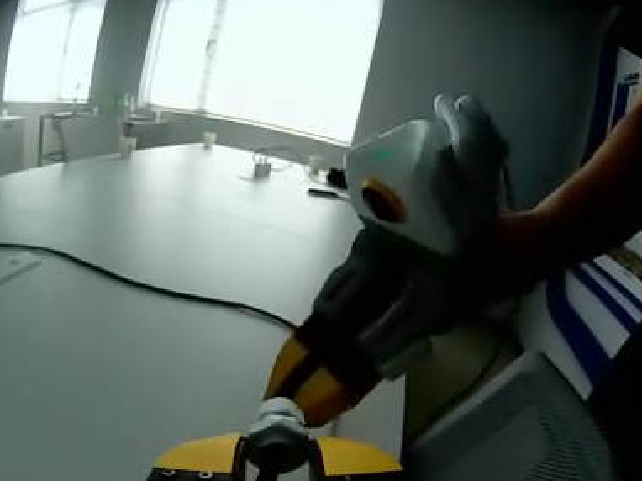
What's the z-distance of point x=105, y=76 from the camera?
254.1 cm
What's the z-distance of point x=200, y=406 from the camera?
30.3 cm
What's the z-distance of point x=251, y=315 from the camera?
47.9 cm
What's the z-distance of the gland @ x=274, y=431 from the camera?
10.1 cm
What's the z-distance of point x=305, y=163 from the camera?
234.2 cm
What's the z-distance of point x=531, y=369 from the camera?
25.8 cm
